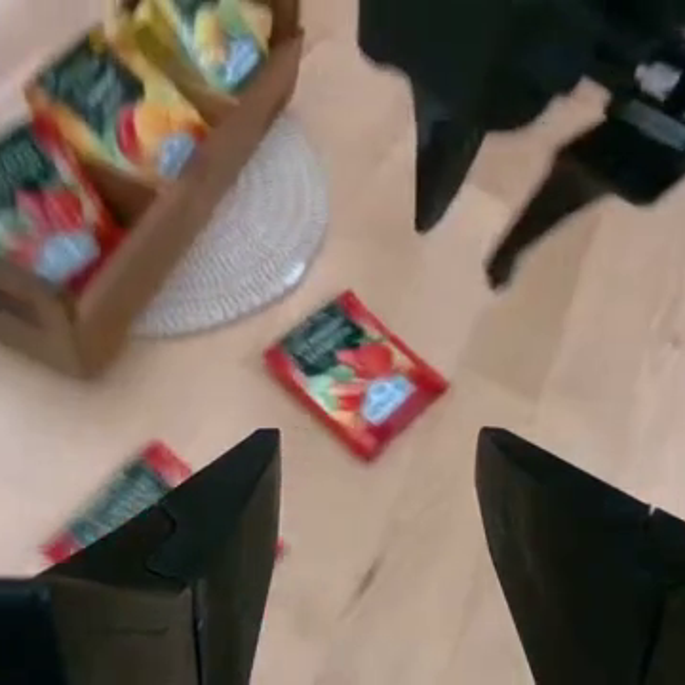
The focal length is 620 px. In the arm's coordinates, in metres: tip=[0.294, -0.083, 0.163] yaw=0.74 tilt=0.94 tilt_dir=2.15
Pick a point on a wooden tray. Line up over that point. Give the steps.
Wooden tray: at (101, 286)
Going straight down, the gripper lands at: (241, 620)
Error right in the image: about -0.070 m
Error up in the image: about 0.117 m
Image right, in the arm's axes = (cos(yaw), sin(yaw)) = (cos(0.74), sin(0.74)) = (0.738, 0.674)
Image up, in the arm's axes = (-sin(yaw), cos(yaw)) = (-0.674, 0.738)
Move = error right * image right + error up * image up = -0.070 * (0.738, 0.674) + 0.117 * (-0.674, 0.738) = (-0.131, 0.039) m
Target = tip + move = (0.294, -0.083) + (-0.131, 0.039) = (0.163, -0.044) m
Length of the move = sqrt((-0.131)^2 + 0.039^2) = 0.137 m
Lined up before moving (within 0.02 m)? 0.137 >= 0.02, so no
